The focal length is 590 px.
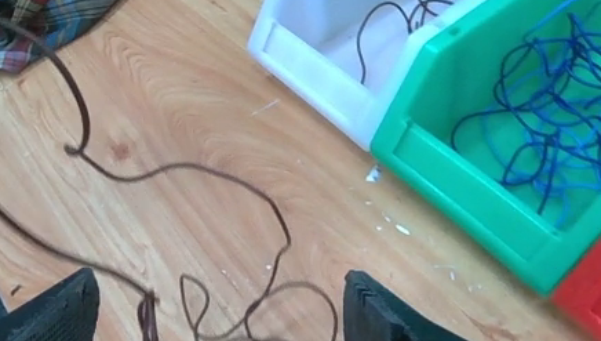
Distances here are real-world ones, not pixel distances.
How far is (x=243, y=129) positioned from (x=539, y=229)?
20.0 centimetres

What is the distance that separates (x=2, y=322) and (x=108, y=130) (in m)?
0.337

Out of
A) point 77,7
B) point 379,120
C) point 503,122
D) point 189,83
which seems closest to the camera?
point 379,120

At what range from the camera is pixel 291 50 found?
0.382 meters

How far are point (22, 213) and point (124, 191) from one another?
0.241ft

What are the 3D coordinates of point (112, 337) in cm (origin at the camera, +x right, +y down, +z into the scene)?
(-10.7, 9.4, 32.2)

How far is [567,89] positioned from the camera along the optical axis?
377 millimetres

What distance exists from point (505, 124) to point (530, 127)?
2.0cm

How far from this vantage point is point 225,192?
373 millimetres

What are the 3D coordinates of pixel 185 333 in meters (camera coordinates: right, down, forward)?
(-0.064, 0.090, 0.319)

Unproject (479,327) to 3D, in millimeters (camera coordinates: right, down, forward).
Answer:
(89, 79, 302)

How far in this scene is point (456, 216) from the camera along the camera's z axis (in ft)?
1.009

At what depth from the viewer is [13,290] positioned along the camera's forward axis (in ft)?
1.146

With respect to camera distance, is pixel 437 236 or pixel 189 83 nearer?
pixel 437 236

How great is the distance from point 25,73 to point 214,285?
267mm

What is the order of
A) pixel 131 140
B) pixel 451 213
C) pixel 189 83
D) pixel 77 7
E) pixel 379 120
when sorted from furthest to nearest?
pixel 77 7
pixel 189 83
pixel 131 140
pixel 379 120
pixel 451 213

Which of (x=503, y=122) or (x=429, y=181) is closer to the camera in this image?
(x=429, y=181)

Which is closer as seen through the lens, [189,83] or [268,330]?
[268,330]

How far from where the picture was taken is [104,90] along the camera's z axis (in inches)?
17.57

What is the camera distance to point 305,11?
406 millimetres

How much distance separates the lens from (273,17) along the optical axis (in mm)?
390

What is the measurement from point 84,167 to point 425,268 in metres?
0.237

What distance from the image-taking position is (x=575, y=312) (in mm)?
271
